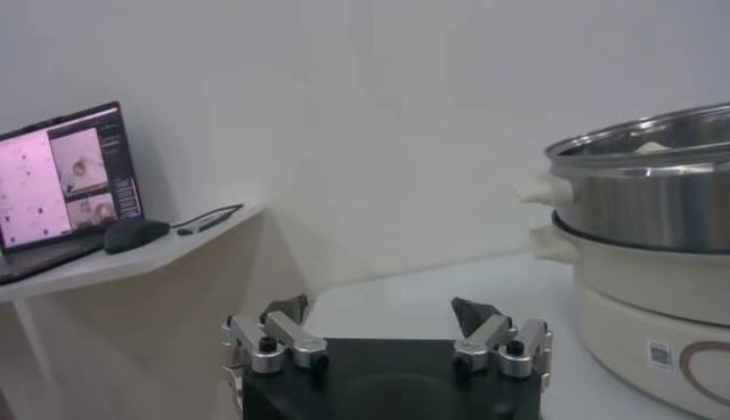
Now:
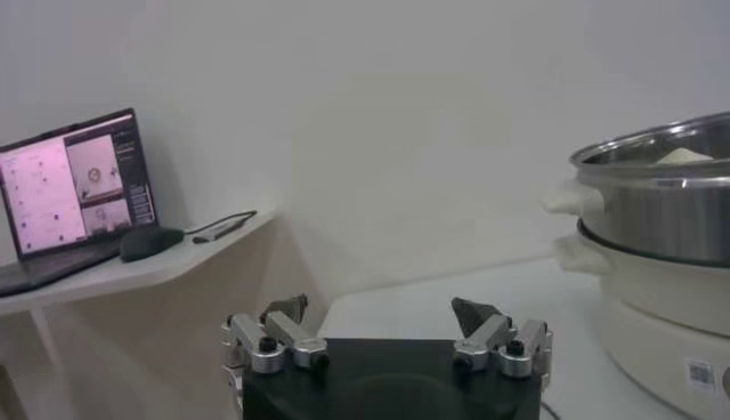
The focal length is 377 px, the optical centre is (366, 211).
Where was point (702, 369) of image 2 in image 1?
[661, 350]
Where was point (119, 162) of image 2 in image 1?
[104, 156]
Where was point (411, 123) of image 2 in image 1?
[396, 118]
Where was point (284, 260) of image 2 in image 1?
[271, 254]
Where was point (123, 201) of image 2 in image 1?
[109, 194]
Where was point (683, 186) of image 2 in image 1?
[648, 175]
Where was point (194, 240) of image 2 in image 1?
[179, 232]
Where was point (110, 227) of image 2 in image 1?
[95, 221]
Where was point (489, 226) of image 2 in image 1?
[473, 220]
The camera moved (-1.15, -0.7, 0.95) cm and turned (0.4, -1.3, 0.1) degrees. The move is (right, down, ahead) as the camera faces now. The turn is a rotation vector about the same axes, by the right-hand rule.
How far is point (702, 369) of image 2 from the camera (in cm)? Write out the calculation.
In image 1: (661, 350)
Lens distortion: small
Corrected for the turn = (661, 350) rotated by (-0.4, 1.3, -0.1) degrees = (676, 355)
Shift in x = 676 - 702 = -26 px
Pixels from centre = 676 - 366 = 310 px
Depth = (focal length * move right - pixels from centre * move ahead) / shift = (377 * (-1.15) - 310 * 0.95) / (-26) = (-433.55 - 294.5) / (-26) = -728.05 / (-26) = 28.0 cm
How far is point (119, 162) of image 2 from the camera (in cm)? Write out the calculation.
In image 1: (104, 156)
Lens distortion: small
Corrected for the turn = (104, 156) rotated by (-0.4, 1.3, -0.1) degrees = (117, 160)
Shift in x = 117 - 119 = -2 px, too small to triangulate
Estimated depth ≈ 74.0 cm
